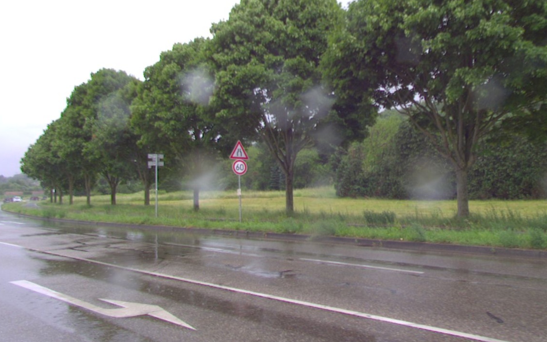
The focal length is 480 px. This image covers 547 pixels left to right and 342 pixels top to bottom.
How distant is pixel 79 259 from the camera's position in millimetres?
11487

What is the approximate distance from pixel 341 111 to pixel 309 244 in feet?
29.7

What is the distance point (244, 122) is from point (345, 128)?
6.86 metres

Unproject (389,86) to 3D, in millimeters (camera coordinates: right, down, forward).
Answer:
(4986, -3520, 20261)

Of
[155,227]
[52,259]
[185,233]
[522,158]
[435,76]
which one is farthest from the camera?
[522,158]

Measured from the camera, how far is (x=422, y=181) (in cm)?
5150

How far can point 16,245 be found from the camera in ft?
50.6

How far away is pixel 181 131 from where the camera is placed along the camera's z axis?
2863 centimetres

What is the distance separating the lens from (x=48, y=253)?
1316 cm

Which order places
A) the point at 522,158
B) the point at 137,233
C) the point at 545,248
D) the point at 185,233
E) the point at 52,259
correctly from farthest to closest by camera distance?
the point at 522,158, the point at 137,233, the point at 185,233, the point at 52,259, the point at 545,248

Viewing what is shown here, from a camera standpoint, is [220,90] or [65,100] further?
[65,100]

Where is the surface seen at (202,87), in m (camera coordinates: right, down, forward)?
(-3.30, -3.82, 23.05)

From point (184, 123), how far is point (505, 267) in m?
22.3

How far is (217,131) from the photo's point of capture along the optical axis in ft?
92.4

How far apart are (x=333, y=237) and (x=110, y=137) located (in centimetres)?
2740

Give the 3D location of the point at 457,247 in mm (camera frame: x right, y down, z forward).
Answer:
(4486, 1809, 11256)

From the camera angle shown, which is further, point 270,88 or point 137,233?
point 137,233

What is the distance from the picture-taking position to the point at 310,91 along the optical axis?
801 inches

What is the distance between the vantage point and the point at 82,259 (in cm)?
1161

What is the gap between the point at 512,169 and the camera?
43915 mm

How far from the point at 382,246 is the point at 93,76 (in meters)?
41.6

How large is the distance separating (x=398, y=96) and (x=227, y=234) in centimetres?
897

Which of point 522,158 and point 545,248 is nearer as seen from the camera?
point 545,248
